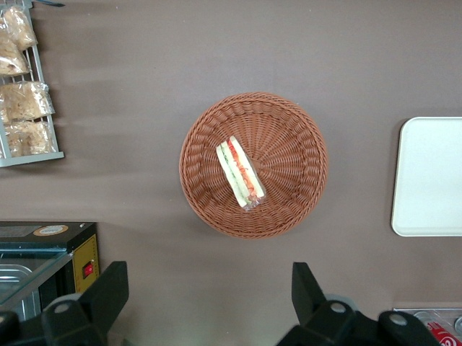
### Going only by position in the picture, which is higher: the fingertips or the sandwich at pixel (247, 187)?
the sandwich at pixel (247, 187)

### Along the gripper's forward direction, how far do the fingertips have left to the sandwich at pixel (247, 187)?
337 mm

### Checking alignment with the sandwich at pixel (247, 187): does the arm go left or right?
right

